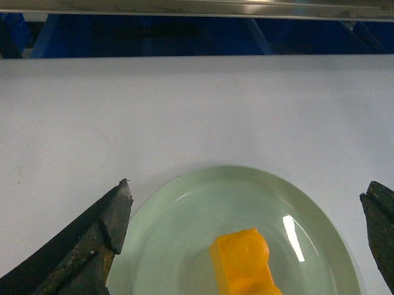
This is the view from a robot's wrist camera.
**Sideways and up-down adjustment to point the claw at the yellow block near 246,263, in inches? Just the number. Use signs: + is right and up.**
(0.3, -3.5)

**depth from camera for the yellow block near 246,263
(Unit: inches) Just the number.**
6.8

